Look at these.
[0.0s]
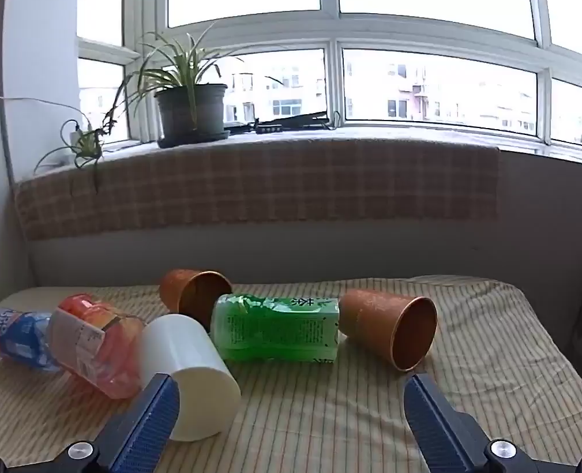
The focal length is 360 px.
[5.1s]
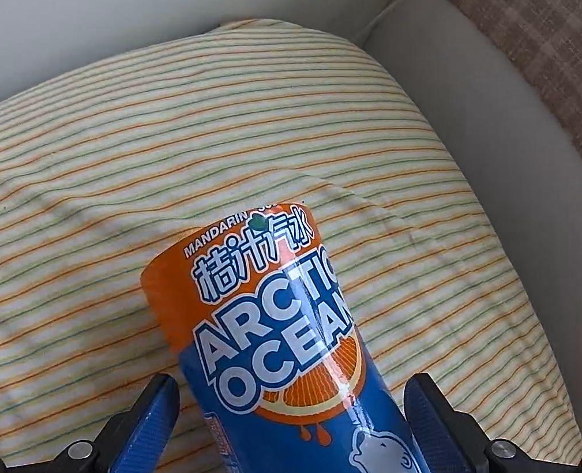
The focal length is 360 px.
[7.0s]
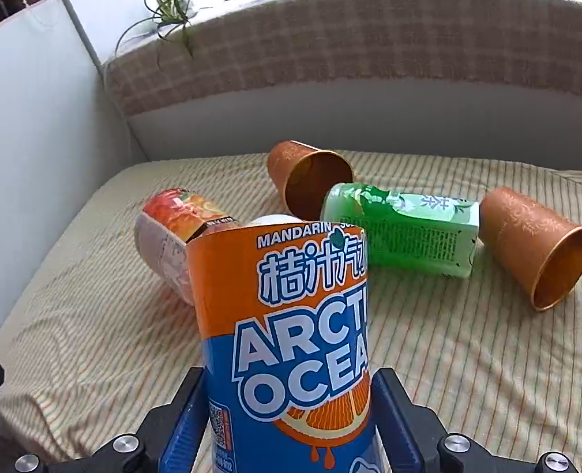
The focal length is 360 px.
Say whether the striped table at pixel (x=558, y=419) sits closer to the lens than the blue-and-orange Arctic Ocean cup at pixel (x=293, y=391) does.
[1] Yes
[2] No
2
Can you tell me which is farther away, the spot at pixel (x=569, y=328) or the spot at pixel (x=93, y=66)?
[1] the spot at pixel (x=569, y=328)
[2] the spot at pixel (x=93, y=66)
2
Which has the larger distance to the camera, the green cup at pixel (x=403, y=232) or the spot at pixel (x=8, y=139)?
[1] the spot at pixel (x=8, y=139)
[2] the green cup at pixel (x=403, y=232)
1
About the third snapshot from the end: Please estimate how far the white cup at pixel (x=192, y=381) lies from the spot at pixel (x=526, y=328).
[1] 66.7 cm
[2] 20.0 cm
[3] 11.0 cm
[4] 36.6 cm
4
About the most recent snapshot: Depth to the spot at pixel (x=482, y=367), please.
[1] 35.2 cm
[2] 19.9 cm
2
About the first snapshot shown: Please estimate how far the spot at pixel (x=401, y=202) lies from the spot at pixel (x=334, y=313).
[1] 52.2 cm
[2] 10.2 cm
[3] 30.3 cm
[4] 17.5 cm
3
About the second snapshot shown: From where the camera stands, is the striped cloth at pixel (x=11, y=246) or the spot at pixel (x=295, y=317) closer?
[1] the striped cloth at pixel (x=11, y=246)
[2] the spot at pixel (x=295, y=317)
2
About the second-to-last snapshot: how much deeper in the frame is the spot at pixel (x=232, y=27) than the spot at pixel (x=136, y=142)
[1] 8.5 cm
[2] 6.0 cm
1
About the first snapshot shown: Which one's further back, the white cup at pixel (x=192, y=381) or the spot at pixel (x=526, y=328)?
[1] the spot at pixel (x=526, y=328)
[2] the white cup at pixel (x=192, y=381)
1
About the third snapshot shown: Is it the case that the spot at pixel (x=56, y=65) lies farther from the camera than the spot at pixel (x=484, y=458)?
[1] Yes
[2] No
1
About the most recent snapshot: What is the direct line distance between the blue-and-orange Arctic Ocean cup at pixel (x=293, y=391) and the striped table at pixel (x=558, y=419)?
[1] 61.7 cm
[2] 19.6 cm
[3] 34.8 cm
2
